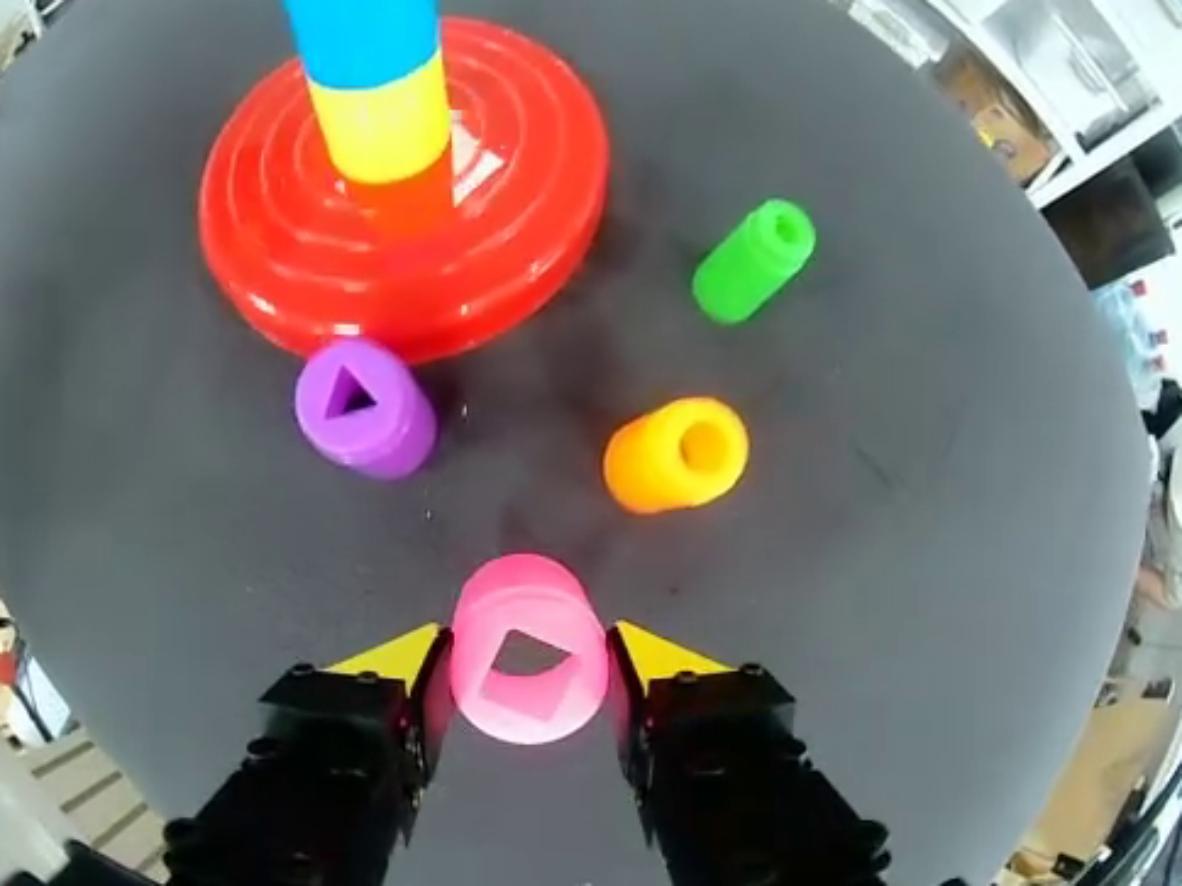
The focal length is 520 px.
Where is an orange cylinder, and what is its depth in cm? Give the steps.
Pixel: (672, 460)
Edge pixels: (655, 411), (697, 503)
Size in pixels = √((697 - 655)² + (503 - 411)²) = 101 px
True size ≈ 2.7 cm
Distance from the camera = focal length · true size / size in pixels = 520 · 2.7 / 101 = 13.9 cm
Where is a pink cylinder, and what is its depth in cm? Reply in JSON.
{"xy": [521, 594], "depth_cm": 10.1}
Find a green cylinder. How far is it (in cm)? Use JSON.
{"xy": [765, 252], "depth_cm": 14.8}
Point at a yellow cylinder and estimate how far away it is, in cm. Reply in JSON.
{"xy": [387, 133], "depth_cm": 14.1}
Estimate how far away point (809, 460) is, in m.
0.193
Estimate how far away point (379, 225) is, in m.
0.160
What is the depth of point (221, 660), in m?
0.160
